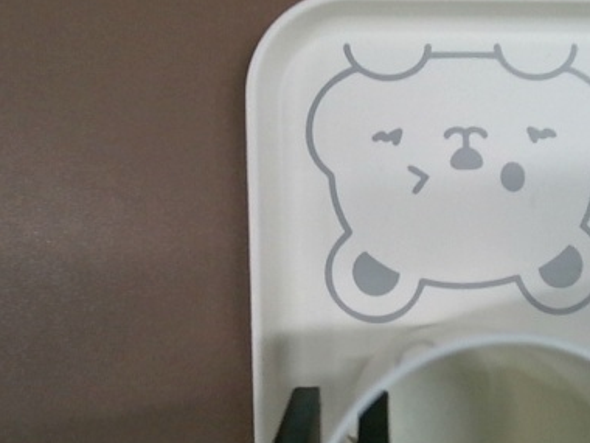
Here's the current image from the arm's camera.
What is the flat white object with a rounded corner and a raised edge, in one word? Tray
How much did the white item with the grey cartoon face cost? Can't tell from the photo
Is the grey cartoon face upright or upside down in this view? The cartoon face is upside down.
What's the depth of the bear drawing at (x=461, y=182) in this frame (centimetres)? Roughly is fine. Don't use digits. nineteen centimetres
